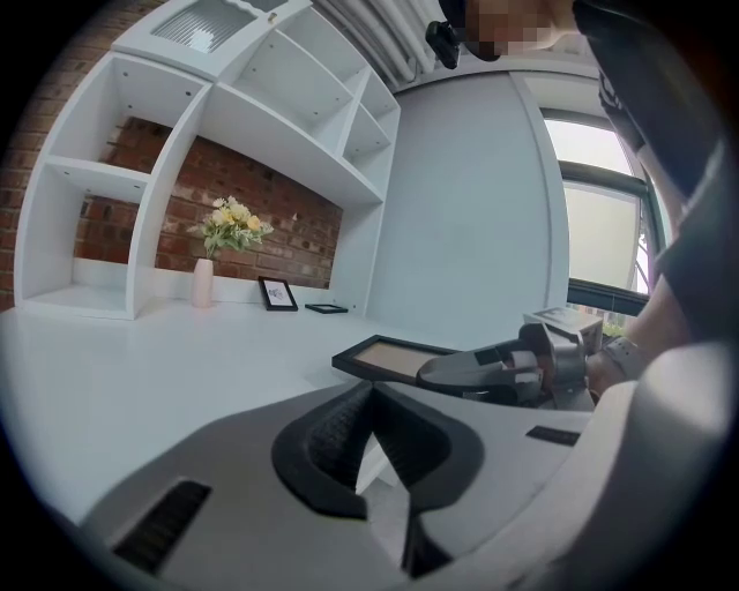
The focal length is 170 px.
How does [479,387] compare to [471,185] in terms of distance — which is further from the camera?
[471,185]

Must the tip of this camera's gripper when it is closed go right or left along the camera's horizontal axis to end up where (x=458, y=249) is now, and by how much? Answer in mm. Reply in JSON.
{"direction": "right", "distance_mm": 437}

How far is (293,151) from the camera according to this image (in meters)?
0.419

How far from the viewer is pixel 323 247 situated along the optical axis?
86.8cm

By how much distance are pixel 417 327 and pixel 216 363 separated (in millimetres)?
850

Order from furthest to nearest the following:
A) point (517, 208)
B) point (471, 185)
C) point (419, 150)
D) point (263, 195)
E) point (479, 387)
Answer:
point (419, 150), point (471, 185), point (517, 208), point (263, 195), point (479, 387)

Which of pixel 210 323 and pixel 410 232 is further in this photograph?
pixel 410 232

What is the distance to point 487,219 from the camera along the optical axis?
71.1 cm

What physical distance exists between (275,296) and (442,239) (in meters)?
0.808

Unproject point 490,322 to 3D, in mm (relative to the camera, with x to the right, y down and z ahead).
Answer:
(548, 129, 688)

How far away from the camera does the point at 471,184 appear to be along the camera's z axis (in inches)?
29.61

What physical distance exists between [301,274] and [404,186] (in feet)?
2.687

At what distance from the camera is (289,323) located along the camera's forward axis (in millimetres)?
417

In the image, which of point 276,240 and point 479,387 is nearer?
point 479,387

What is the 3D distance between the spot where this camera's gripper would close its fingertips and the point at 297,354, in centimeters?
20.1

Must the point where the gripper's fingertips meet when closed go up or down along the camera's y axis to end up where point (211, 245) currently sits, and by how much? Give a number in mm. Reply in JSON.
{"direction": "up", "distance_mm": 178}

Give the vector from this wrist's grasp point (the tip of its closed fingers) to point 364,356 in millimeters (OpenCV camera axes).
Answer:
(-14, 25, 103)

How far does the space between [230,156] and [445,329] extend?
1154 millimetres

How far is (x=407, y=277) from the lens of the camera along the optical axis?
94.1 centimetres

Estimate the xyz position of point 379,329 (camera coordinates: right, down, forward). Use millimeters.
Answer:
(35, 117, 563)

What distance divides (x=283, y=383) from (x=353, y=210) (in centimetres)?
78.2

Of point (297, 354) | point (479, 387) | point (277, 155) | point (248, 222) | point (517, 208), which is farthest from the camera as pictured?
point (517, 208)

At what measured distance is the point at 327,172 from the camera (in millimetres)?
526

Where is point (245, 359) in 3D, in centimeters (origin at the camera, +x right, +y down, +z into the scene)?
(-17.0, 9.1, 20.3)

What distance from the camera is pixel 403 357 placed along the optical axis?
215 mm

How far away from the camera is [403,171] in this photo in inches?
39.01

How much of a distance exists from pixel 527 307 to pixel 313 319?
861mm
